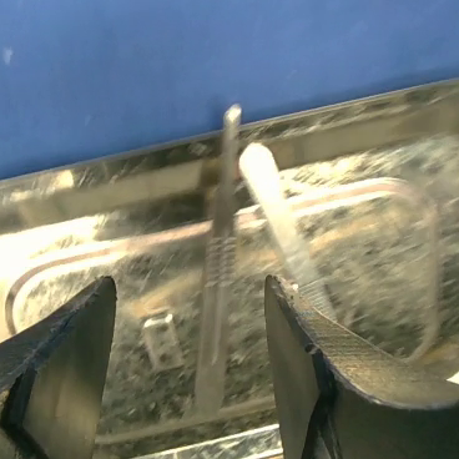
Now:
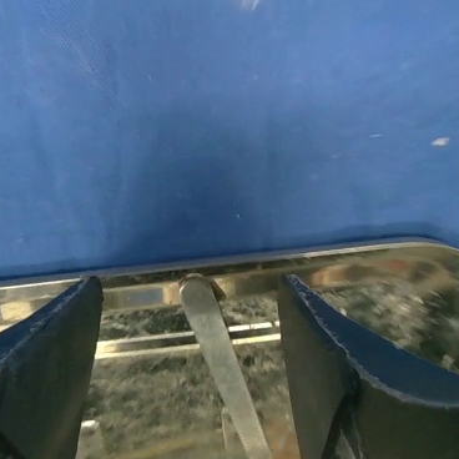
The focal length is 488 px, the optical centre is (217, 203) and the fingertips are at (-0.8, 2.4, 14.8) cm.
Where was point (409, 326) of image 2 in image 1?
out of view
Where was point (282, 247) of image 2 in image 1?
[333, 101]
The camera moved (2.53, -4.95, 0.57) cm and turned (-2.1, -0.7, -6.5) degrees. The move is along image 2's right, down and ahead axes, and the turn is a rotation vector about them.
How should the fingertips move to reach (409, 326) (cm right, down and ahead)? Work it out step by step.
Match in image 1: out of view, so can't triangulate
Depth ~ 17.5 cm
Right of the camera = (x - centre x) * depth / focal length = (409 - 217) * 17.5 / 488 = 6.9 cm
Down from the camera = (y - centre y) * depth / focal length = (326 - 203) * 17.5 / 488 = 4.4 cm
From the fingertips = (right, down, depth) - fingertips = (6.9, 4.4, 17.5) - (-0.8, 2.4, 14.8) = (7.7, 2.0, 2.7) cm
Between the fingers? no
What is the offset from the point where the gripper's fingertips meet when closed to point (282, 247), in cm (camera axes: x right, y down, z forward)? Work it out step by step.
Match in image 1: (333, 101)
Lens distortion: small
With the camera's turn undone = (333, 101) rotated by (2.1, 0.7, 6.5) degrees = (352, 96)
Disparity in y = 96 - 247 = -151 px
Pixels from centre = 96 - 203 = -107 px
Depth = (focal length * move down - pixels from centre * move ahead) / disparity = (488 * (-4.95) - (-107) * 0.57) / (-151) = (-2415.6 - (-60.99)) / (-151) = -2354.61 / (-151) = 15.6 cm
Right of the camera = (x - centre x) * depth / focal length = (282 - 217) * 15.6 / 488 = 2.1 cm
Down from the camera = (y - centre y) * depth / focal length = (247 - 203) * 15.6 / 488 = 1.4 cm
From the fingertips = (right, down, depth) - fingertips = (2.1, 1.4, 15.6) - (-0.8, 2.4, 14.8) = (2.9, -1.0, 0.8) cm
Between the fingers? maybe
